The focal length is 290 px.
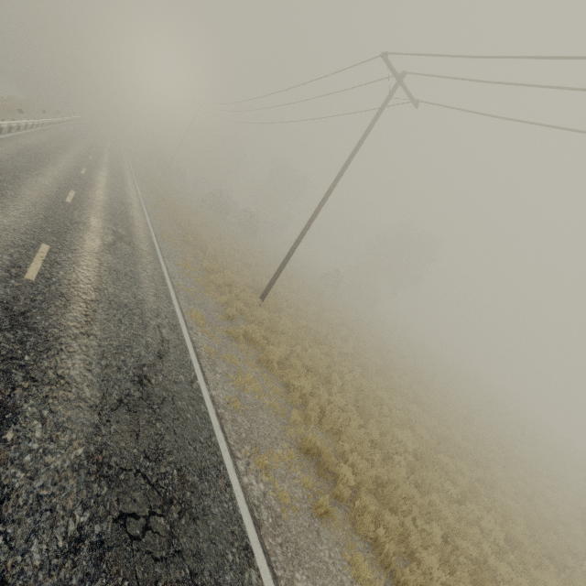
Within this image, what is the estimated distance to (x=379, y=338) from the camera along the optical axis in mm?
25250

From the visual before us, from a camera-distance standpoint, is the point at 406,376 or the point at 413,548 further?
the point at 406,376

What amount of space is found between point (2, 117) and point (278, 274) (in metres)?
23.2

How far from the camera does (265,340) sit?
456 inches

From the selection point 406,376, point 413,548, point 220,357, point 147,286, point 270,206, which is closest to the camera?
point 413,548

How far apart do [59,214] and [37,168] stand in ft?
18.9

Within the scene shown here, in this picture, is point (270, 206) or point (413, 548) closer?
point (413, 548)

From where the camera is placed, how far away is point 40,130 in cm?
2294

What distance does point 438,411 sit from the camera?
48.4 ft

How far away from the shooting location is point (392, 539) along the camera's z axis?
5.73 m

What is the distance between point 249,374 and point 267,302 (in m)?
7.89

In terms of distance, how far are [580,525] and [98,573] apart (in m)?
18.2

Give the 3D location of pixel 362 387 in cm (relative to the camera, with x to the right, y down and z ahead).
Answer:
(291, 398, 1232)

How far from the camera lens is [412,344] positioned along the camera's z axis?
1334 inches

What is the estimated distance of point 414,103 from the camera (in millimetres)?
13227

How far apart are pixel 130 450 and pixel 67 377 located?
1687 mm

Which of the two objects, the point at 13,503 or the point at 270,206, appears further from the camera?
the point at 270,206

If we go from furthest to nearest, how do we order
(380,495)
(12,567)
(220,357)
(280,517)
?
(220,357)
(380,495)
(280,517)
(12,567)

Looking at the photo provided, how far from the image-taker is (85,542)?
3203 mm

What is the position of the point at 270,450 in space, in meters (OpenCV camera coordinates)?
(-0.49, 3.41, 6.37)
